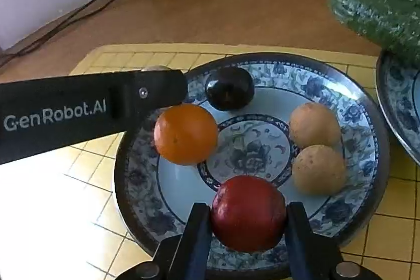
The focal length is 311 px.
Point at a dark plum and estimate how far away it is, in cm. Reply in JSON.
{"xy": [230, 88], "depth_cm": 17.6}
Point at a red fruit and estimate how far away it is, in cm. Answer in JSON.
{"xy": [248, 213], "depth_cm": 10.3}
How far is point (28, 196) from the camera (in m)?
0.177
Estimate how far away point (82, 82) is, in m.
0.070
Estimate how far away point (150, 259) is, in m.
0.140
